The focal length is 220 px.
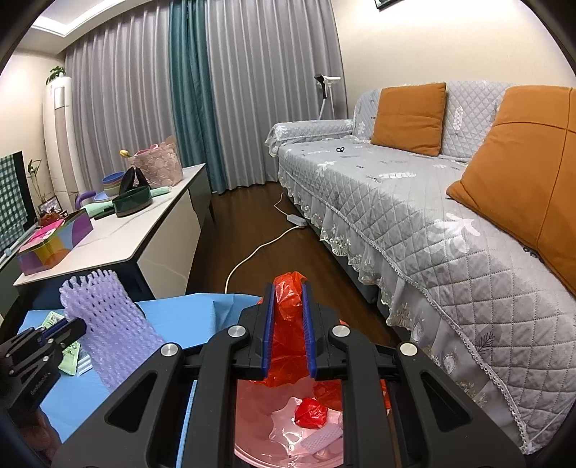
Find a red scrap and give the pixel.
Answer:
(311, 412)

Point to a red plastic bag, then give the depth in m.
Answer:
(288, 324), 0.109 m

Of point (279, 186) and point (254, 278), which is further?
point (279, 186)

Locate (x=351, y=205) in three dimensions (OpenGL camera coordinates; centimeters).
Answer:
(18.1, 8.8, -60.7)

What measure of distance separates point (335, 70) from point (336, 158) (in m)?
1.73

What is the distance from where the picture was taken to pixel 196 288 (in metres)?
0.87

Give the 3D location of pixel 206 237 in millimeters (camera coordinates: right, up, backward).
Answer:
(-506, -4, -1314)

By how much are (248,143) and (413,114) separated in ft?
5.12

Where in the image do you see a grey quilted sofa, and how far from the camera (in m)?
(414, 201), 0.388 m

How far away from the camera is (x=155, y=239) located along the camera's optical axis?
455mm

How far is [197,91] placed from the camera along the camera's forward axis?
1.66m

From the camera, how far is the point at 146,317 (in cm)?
32.9

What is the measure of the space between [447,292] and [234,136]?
2.12 m

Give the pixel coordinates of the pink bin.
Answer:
(288, 424)

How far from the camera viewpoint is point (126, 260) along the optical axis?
0.33 metres

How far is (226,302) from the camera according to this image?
39.6cm

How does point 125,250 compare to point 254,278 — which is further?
point 254,278

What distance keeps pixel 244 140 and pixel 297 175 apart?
3.789ft

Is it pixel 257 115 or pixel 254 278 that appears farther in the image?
pixel 257 115

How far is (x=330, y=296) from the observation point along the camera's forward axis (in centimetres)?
77.2

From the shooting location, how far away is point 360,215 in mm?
566
